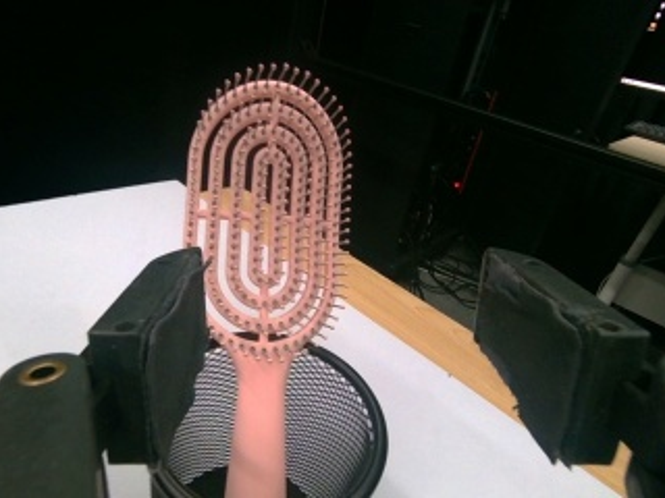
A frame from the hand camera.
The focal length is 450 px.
**Looking at this photo, is point (x=231, y=102) or point (x=514, y=92) farther from where the picture was taken?**
Point (x=514, y=92)

**How far off is the pink hairbrush at (x=269, y=218) from whoever took this picture in m?**
Roughly 0.20 m

**How far away does point (x=481, y=52) sit from the point where this was shot in m?**
Roughly 1.57 m

**Distance of the pink hairbrush at (x=269, y=218) relative to point (x=252, y=405) in m?**
Roughly 0.08 m

